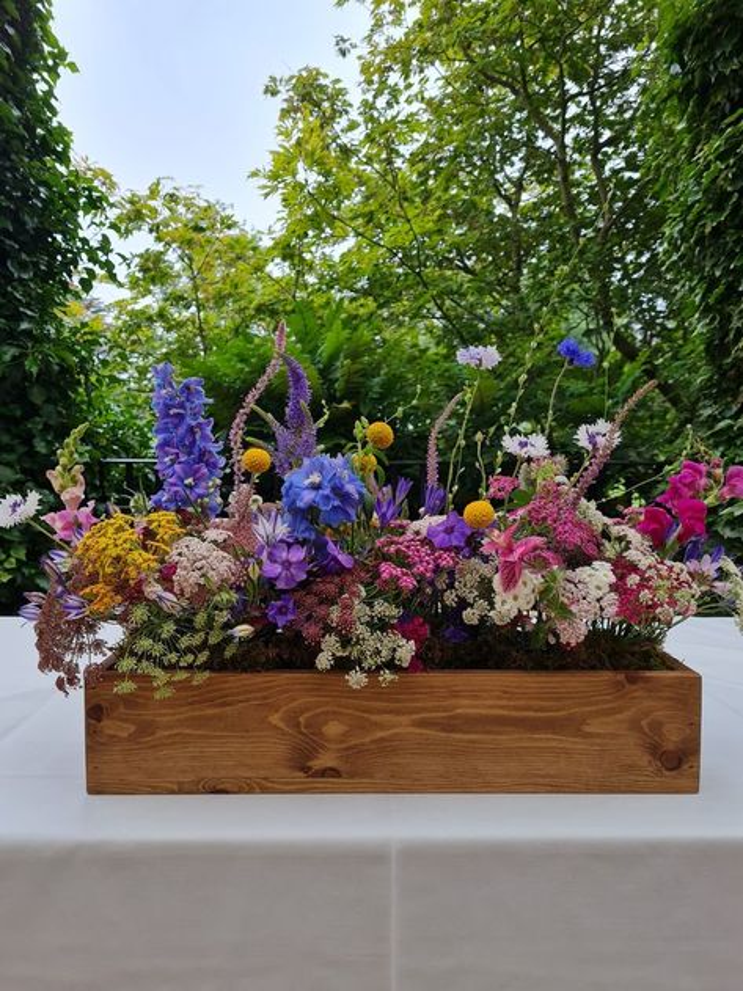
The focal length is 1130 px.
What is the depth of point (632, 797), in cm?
90.3
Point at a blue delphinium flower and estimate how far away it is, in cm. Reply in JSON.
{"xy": [184, 445], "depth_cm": 100.2}
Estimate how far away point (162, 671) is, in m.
0.89
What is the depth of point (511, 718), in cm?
90.6
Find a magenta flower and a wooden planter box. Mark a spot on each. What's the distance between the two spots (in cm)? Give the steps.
Magenta flower: pixel (517, 555), depth ≈ 85.3 cm
Wooden planter box: pixel (396, 731), depth ≈ 90.2 cm
Difference in the image plane ≈ 16.9 cm
Depth difference = 90.2 − 85.3 = 4.9 cm
Distance = √(difference in the image plane² + depth difference²) = √(16.9² + 4.9²) = 17.6 cm
